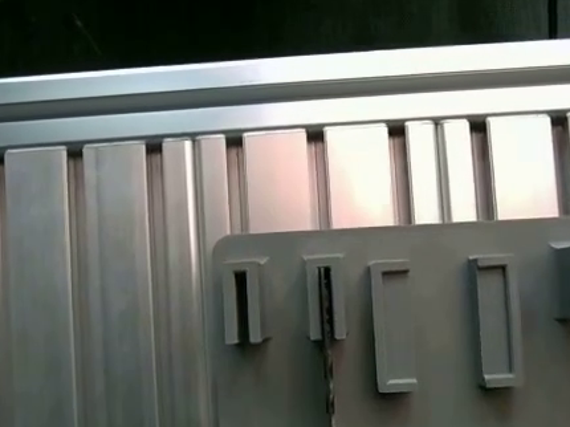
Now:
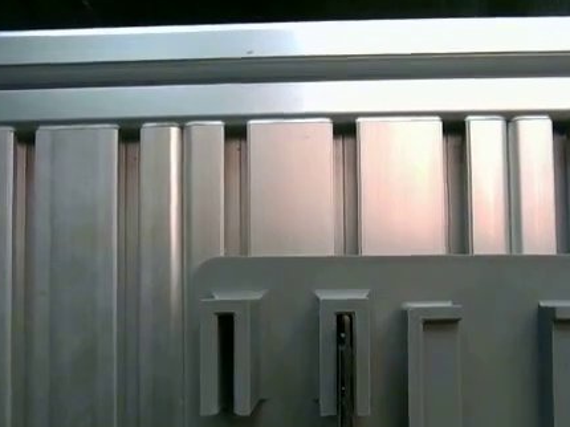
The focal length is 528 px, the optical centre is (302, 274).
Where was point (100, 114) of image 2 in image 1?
[130, 133]
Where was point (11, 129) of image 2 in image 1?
[64, 147]
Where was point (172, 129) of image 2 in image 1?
[186, 142]
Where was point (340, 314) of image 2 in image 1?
[320, 268]
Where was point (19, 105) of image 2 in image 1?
[69, 129]
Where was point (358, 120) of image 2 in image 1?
[325, 128]
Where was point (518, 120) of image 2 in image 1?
[444, 123]
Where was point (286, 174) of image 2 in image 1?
[274, 171]
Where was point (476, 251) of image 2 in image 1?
[418, 221]
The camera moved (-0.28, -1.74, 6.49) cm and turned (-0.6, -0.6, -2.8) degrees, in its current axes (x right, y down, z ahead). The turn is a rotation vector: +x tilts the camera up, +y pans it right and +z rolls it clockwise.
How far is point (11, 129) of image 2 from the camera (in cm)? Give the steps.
In image 1: (64, 147)
Lens distortion: small
Corrected for the turn = (64, 147) rotated by (0.6, 0.6, 2.8) degrees = (77, 130)
Disparity in x = 77 − 11 = 66 px
Pixels from centre = 77 − 302 = -225 px
Depth = (focal length × move right − pixels from centre × move ahead) / disparity = (528 × (-0.28) − (-225) × 6.49) / 66 = (-147.84 − (-1460.25)) / 66 = 1312.41 / 66 = 19.9 cm
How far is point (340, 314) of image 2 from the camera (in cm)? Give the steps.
In image 1: (320, 268)
Lens distortion: small
Corrected for the turn = (320, 268) rotated by (0.6, 0.6, 2.8) degrees = (326, 263)
Disparity in y = 263 − 314 = -51 px
Pixels from centre = 263 − 274 = -11 px
Depth = (focal length × move down − pixels from centre × move ahead) / disparity = (528 × (-1.74) − (-11) × 6.49) / (-51) = (-918.72 − (-71.39)) / (-51) = -847.33 / (-51) = 16.6 cm
